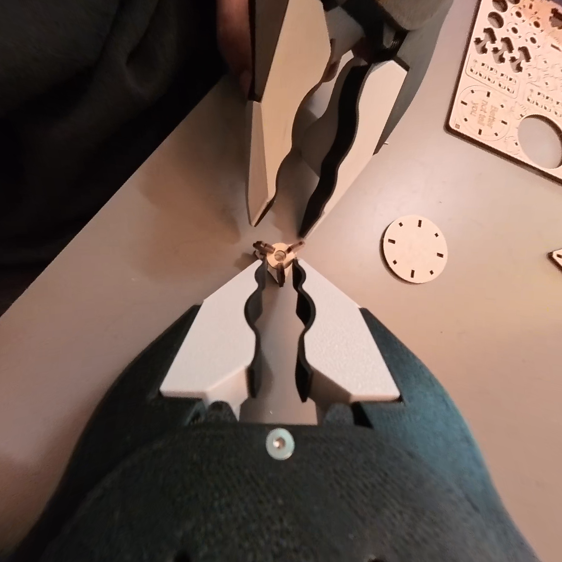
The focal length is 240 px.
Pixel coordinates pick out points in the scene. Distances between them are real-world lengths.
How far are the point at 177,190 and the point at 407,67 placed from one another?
151 millimetres

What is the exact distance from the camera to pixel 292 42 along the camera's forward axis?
9.8 cm

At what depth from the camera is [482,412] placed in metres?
0.173

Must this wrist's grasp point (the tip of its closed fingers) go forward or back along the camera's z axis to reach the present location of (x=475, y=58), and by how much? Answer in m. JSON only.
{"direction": "forward", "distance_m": 0.060}

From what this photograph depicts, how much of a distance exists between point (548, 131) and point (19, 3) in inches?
14.72

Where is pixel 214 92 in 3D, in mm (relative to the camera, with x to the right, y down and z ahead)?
(-49, -140, 176)

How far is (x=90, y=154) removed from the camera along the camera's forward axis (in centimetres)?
15.0

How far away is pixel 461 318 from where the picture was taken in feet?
0.593

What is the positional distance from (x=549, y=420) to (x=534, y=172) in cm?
20.6

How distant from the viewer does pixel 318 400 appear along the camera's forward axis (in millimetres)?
74

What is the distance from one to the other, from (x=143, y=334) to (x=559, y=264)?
1.076ft

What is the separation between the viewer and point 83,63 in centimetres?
11.9

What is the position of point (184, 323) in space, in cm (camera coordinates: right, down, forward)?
(-3.5, 1.5, 8.6)

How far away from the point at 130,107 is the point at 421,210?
21.6 cm

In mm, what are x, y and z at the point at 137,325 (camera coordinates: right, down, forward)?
(-90, 28, 148)

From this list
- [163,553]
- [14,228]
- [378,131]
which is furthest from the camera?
[14,228]

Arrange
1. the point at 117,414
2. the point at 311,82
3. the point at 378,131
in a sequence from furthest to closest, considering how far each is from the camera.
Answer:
1. the point at 378,131
2. the point at 311,82
3. the point at 117,414

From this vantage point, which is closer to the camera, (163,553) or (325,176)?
(163,553)

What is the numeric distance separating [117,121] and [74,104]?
21mm

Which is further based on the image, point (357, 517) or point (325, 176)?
point (325, 176)

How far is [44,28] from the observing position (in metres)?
0.103

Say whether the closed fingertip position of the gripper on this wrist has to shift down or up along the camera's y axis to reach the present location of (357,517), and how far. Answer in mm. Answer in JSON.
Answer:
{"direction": "down", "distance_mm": 55}

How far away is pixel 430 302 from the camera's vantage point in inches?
7.04

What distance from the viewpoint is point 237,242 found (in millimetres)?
164

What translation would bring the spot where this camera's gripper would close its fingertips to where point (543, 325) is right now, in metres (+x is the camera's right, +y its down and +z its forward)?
(0.212, 0.050, 0.037)

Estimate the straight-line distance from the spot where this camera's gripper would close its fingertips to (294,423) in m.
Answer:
0.108

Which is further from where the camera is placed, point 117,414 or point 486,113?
point 486,113
